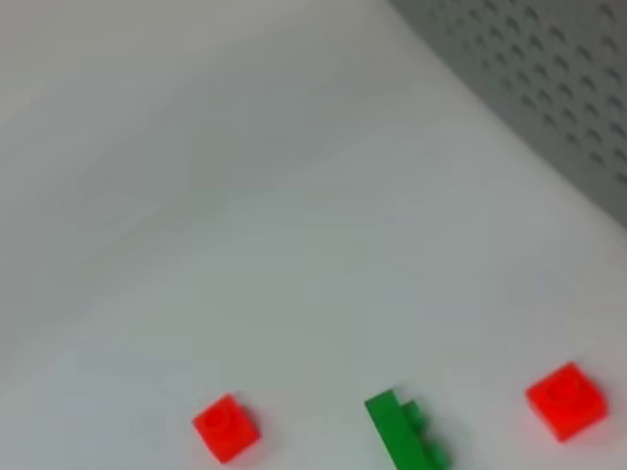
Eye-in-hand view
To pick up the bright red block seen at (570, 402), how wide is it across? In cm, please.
1.6 cm
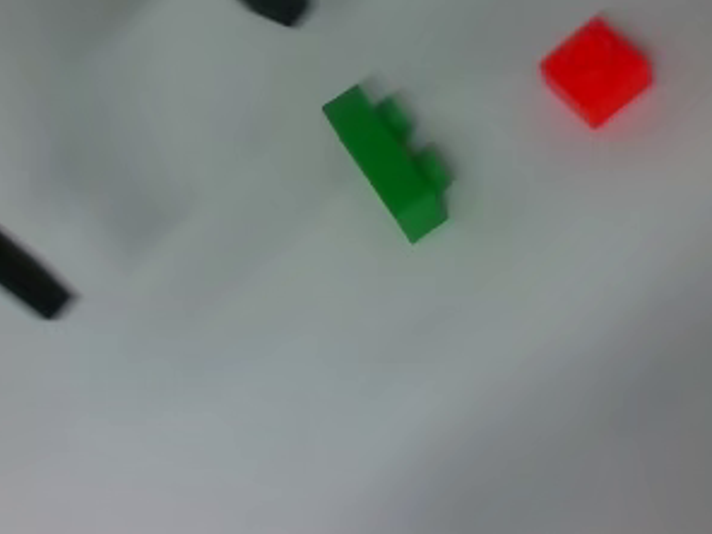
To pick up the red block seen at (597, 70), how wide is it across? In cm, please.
1.7 cm
